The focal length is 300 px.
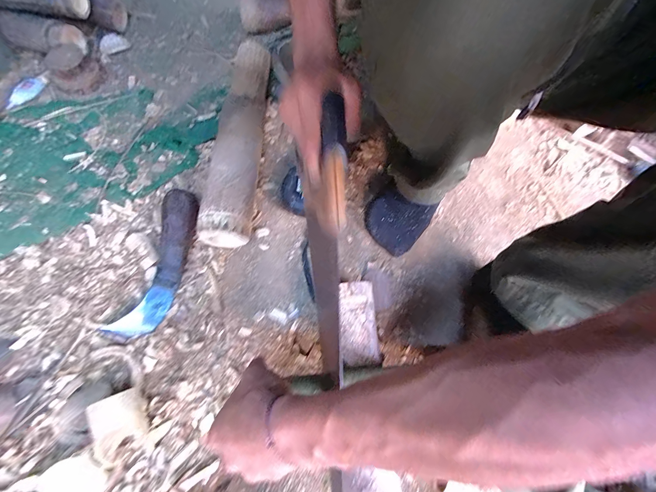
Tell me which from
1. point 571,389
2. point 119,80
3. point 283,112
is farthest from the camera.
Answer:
point 119,80

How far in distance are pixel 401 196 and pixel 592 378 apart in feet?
1.196

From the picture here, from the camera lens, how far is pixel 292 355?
0.414 metres

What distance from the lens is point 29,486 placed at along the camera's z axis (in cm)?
34.1

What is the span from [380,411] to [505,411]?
0.220ft

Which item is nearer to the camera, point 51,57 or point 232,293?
point 232,293

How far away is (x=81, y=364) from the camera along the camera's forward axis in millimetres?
396

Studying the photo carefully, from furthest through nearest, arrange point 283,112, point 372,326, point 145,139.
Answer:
point 145,139 → point 372,326 → point 283,112

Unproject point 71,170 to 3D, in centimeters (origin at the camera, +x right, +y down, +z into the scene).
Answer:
(-42.1, -12.4, 49.9)

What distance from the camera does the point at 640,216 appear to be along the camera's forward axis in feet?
0.789

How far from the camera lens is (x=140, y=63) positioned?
0.614m

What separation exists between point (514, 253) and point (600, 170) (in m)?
0.357

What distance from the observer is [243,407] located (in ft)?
0.818

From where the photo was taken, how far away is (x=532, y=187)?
1.728 ft

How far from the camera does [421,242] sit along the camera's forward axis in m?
0.483

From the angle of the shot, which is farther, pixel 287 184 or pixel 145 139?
pixel 145 139

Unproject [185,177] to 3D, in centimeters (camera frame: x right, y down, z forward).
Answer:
(-23.7, -11.5, 50.6)

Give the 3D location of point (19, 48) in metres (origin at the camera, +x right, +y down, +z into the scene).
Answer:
(-0.593, -0.380, 0.585)

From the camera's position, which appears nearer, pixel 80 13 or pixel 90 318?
pixel 90 318

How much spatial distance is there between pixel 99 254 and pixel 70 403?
202 mm

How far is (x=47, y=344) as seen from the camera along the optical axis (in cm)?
40.5

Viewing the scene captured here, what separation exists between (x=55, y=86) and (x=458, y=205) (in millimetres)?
778

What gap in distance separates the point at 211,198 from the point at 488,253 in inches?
16.75
